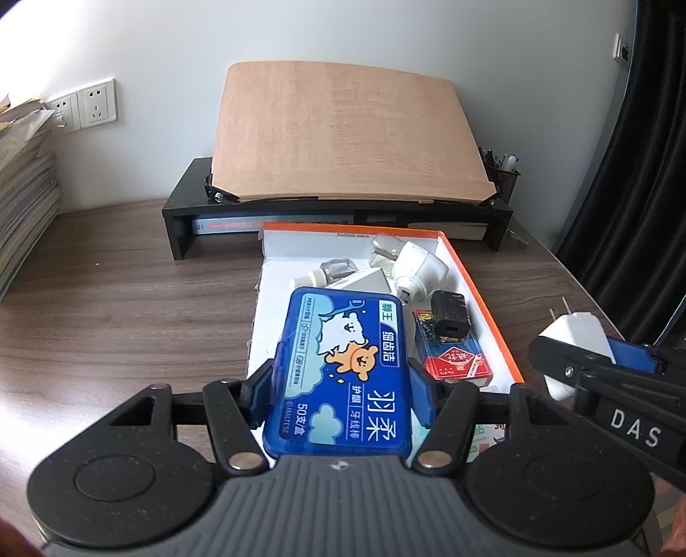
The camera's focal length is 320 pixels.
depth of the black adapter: 11 inches
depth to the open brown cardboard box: not visible
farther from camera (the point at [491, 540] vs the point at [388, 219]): the point at [388, 219]
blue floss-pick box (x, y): [343, 372]
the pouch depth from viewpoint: no pouch visible
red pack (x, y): [455, 357]
